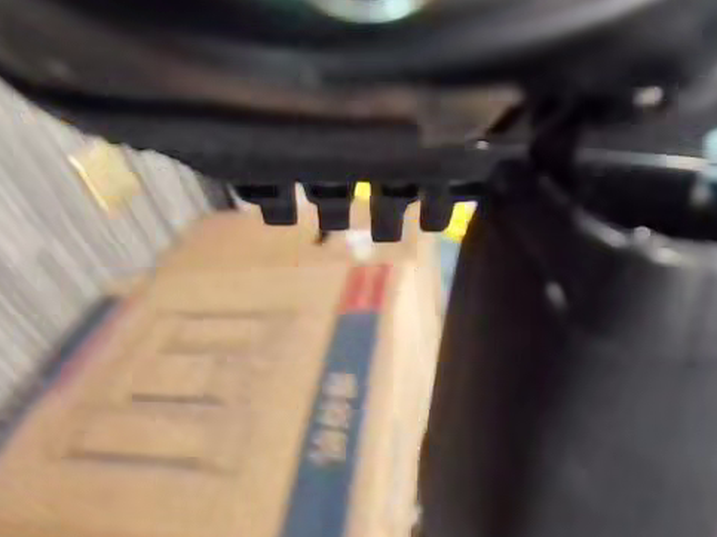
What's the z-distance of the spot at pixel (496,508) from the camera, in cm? 6.1 centimetres
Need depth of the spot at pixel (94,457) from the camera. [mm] 546 millimetres
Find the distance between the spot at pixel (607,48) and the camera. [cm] 4.8 centimetres
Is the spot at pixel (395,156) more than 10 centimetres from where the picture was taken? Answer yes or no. no
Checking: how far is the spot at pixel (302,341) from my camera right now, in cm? 62.4 centimetres
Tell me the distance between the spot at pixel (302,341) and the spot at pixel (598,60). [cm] 59.9 centimetres
